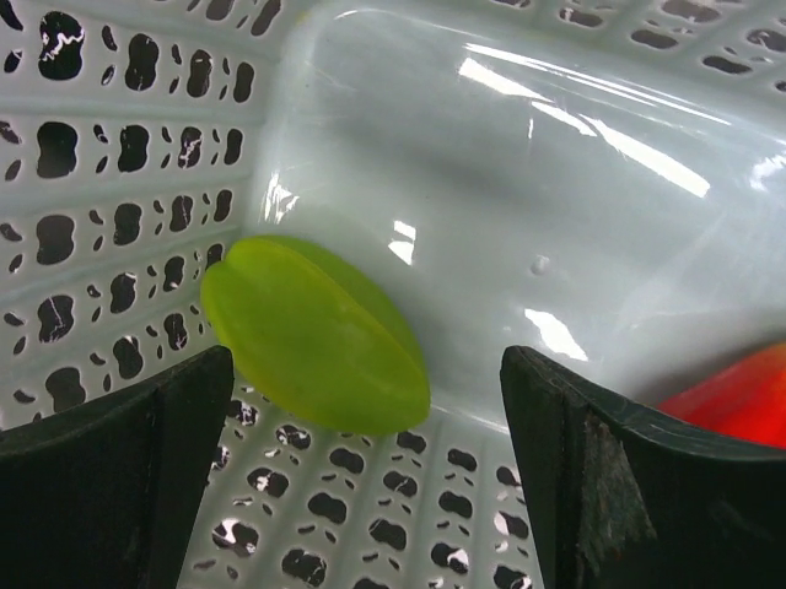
[INFO] axial distance tip to the basket at (x=553, y=174): 6.8 cm
[INFO] the basket at (x=553, y=174) lateral displacement: 6.9 cm right
